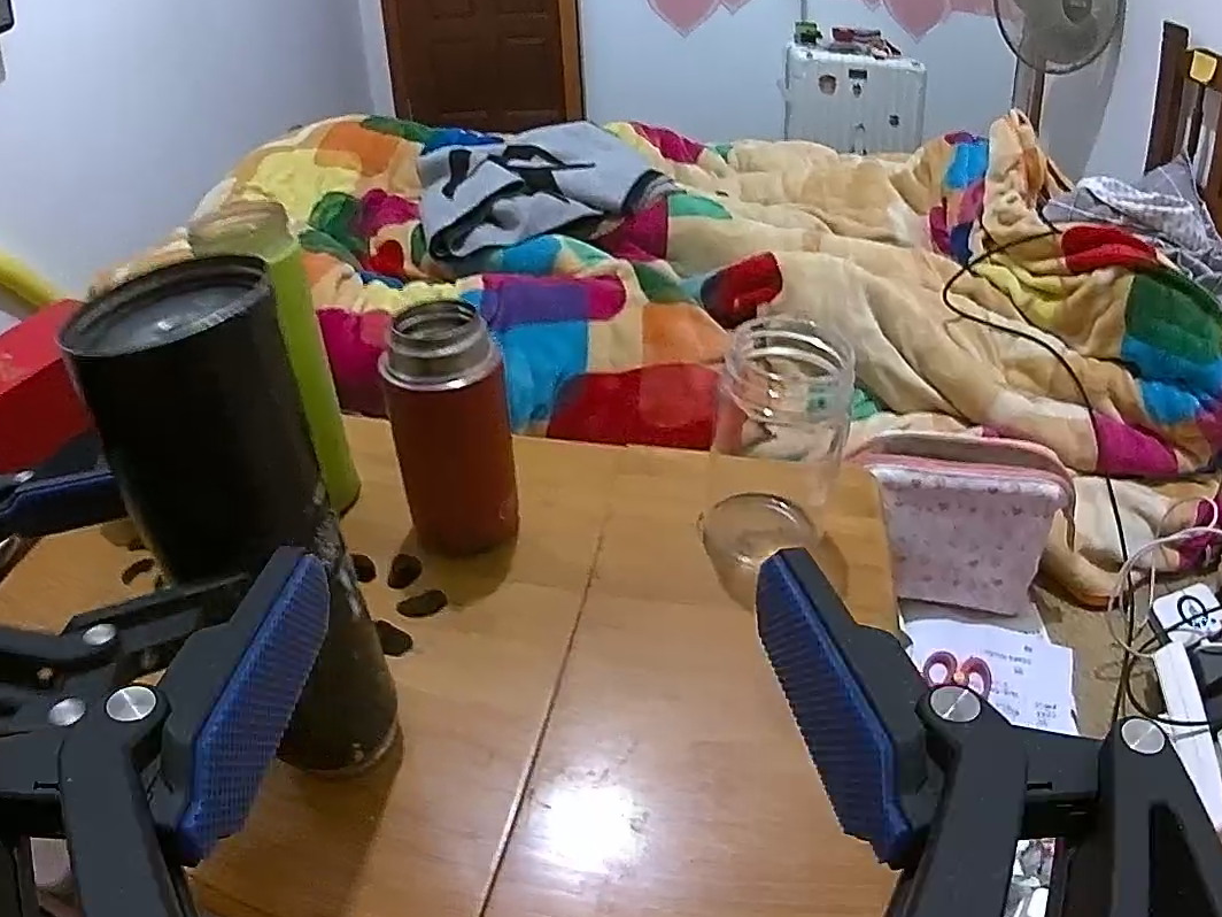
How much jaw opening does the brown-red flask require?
5.7 cm
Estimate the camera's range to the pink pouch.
46.5 cm
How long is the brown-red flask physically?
13.8 cm
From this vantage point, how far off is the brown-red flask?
33.5 cm
